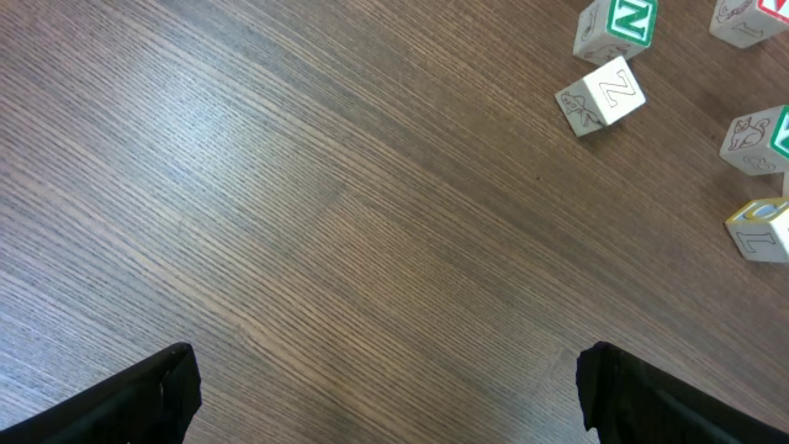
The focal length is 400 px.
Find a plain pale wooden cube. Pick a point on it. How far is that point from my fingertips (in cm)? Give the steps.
Where the fingertips would meet: at (392, 364), depth ~ 9.5 cm
Plain pale wooden cube: at (604, 96), depth ~ 22.4 cm
Ahead = object depth - fingertip depth = 22.4 - 9.5 = 12.9 cm
Right of the fingertips ~ 11.8 cm
Down from the fingertips ~ -10.5 cm
Distance = sqrt(ahead**2 + right**2 + down**2) = sqrt(12.9**2 + 11.8**2 + (-10.5)**2) = 20.4 cm
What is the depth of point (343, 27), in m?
0.23
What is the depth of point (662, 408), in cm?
6.9
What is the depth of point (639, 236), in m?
0.26
